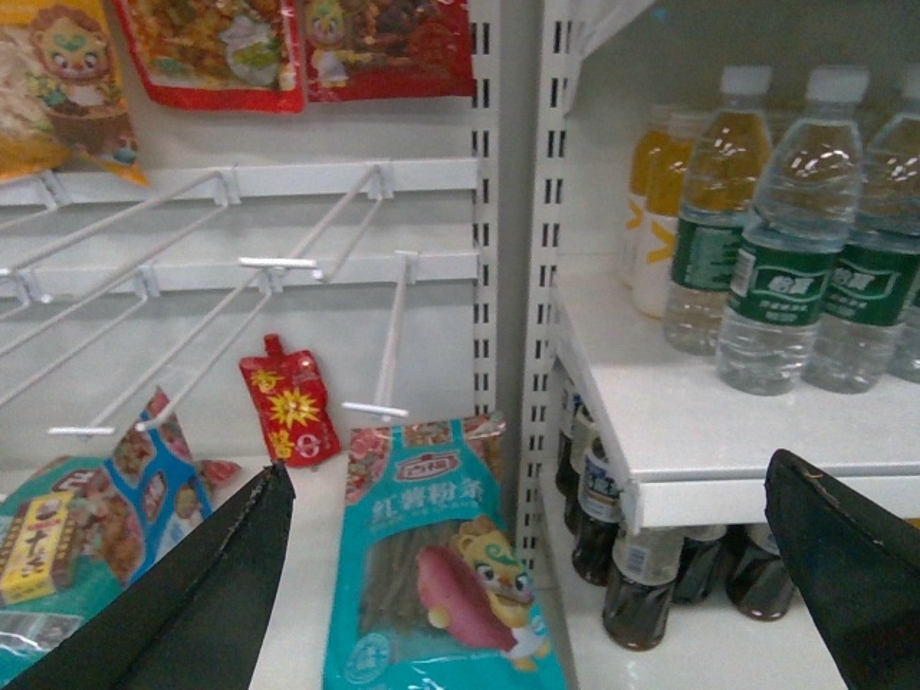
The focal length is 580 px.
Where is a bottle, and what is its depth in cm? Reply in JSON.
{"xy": [729, 157], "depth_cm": 41.3}
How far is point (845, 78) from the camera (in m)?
0.343
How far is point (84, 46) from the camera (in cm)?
46.2
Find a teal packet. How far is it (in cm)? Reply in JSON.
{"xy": [436, 607], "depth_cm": 49.6}
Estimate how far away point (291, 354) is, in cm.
68.5
